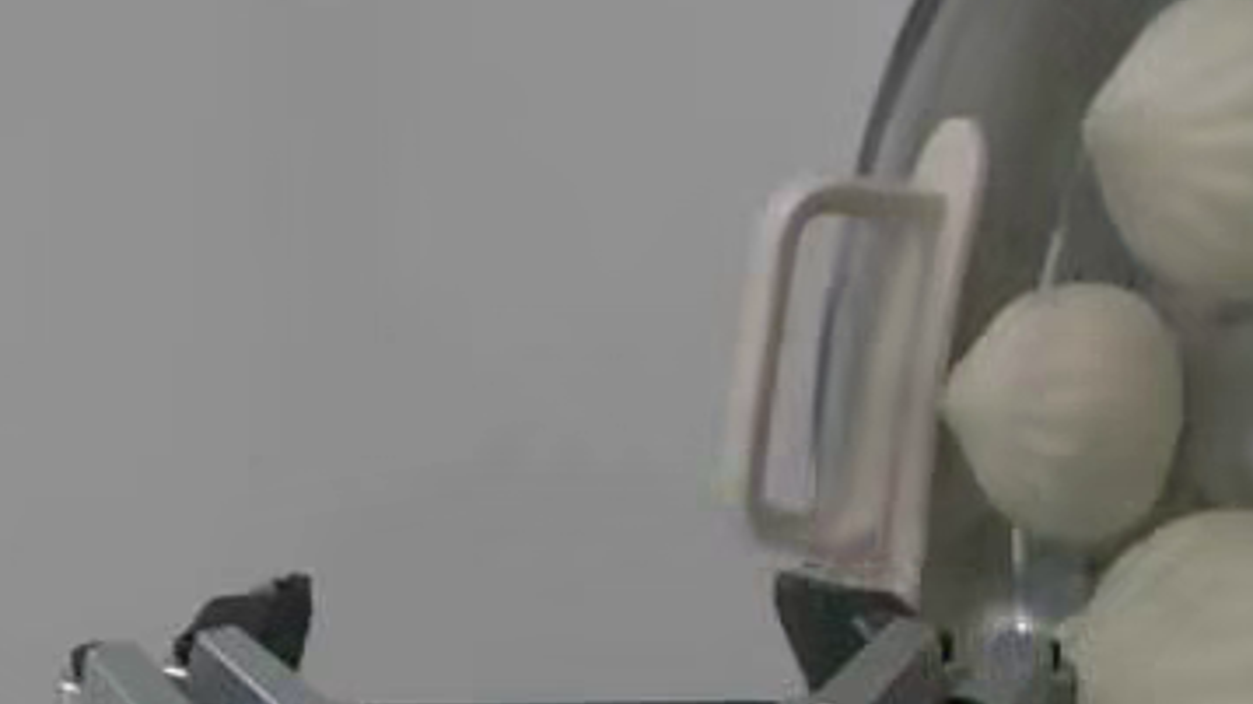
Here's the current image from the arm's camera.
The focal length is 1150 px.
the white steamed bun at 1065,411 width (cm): 6.8
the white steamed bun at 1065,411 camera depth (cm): 32.0
